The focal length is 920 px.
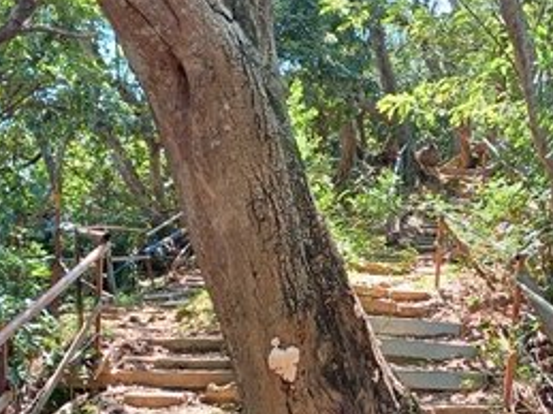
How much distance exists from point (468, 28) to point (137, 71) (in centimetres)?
518

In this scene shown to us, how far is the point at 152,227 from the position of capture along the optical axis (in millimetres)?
10364

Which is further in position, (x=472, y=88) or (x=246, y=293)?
(x=472, y=88)

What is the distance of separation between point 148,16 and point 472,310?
4388 millimetres

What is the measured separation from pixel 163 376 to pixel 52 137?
3.09 m

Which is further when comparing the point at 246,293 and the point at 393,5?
the point at 393,5

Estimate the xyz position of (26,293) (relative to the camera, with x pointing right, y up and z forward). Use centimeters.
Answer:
(-166, -58, 619)

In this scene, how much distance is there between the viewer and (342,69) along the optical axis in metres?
13.7

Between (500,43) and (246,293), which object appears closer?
(246,293)

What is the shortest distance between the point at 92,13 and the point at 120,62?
2761 mm

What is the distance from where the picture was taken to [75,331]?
5968 millimetres

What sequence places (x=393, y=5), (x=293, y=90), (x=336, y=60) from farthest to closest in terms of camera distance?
1. (x=336, y=60)
2. (x=293, y=90)
3. (x=393, y=5)

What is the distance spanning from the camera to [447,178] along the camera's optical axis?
14594mm

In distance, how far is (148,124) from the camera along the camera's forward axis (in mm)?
8330

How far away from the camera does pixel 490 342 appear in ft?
20.3

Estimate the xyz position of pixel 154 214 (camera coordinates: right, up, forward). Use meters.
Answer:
(-1.44, -0.10, 11.03)

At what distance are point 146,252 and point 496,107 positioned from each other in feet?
11.4

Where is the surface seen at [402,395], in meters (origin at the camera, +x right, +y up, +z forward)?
(0.51, -0.76, 3.68)

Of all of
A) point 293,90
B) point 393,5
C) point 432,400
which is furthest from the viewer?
point 293,90

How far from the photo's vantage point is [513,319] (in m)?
5.98

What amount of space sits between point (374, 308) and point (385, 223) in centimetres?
474

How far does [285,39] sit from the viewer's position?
13347 millimetres

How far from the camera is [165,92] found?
3377 mm
